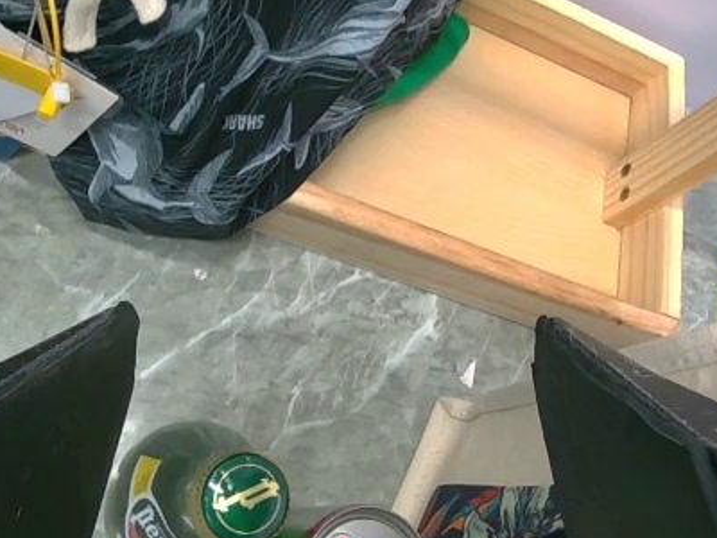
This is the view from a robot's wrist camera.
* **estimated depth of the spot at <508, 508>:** 30.6 centimetres.
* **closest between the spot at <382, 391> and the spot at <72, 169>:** The spot at <72, 169>.
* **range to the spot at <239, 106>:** 35.6 centimetres.
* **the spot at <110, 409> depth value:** 13.5 centimetres.
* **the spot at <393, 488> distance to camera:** 40.5 centimetres.
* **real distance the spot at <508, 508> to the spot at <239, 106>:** 23.0 centimetres.
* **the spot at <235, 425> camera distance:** 38.6 centimetres.
